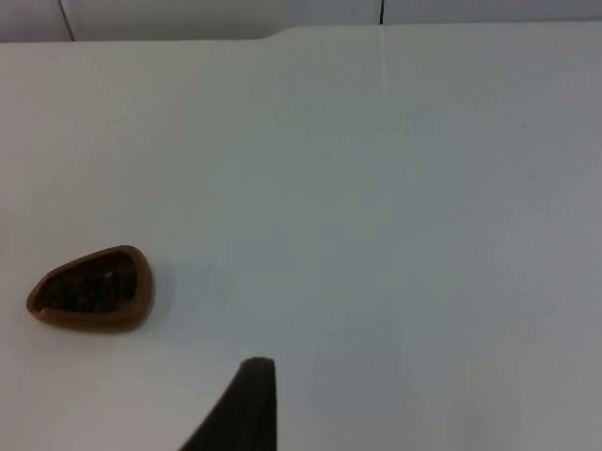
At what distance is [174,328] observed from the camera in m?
0.447

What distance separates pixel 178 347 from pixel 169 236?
114 mm

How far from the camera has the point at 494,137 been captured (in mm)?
582

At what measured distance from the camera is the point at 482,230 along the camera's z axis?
1.649ft

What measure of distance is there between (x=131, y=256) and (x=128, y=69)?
0.312m

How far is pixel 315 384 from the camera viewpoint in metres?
0.413

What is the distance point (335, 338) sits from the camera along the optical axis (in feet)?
1.433

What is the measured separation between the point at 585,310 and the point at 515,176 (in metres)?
0.152

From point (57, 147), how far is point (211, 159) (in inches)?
6.34

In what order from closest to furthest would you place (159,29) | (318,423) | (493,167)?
(318,423) < (493,167) < (159,29)

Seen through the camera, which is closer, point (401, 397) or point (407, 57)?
point (401, 397)

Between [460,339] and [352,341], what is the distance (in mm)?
81

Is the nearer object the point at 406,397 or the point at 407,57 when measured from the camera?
the point at 406,397

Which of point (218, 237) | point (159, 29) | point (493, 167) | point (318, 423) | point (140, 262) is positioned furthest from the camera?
point (159, 29)

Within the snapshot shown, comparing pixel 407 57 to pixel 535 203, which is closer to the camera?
pixel 535 203

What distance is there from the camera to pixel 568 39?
2.278 feet

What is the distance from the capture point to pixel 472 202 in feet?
1.720

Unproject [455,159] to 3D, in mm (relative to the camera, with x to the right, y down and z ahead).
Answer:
(153, -81, 563)

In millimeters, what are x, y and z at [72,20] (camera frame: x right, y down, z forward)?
(-286, -280, 729)

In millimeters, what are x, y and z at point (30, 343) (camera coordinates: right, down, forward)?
(-206, 78, 444)

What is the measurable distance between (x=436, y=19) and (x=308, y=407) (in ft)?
1.758

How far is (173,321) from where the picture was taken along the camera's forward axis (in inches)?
17.77

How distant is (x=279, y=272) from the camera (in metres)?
0.480
